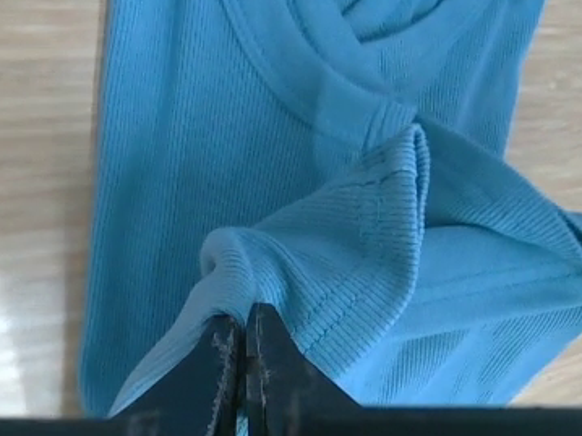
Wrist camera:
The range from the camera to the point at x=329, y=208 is 0.175 m.
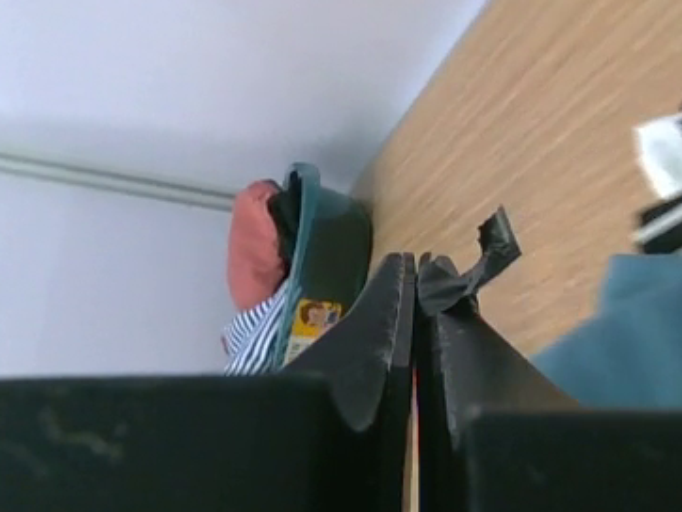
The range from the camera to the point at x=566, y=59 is 0.424 m.
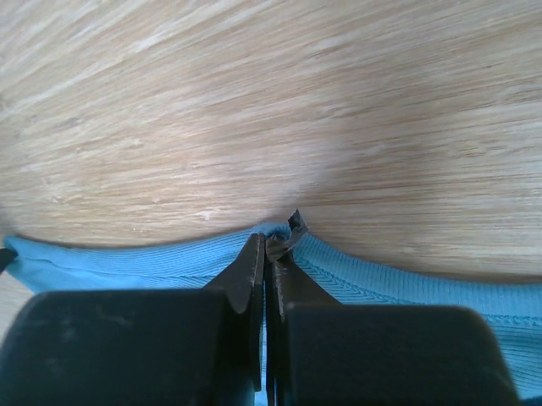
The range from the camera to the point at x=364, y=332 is 0.032 m.
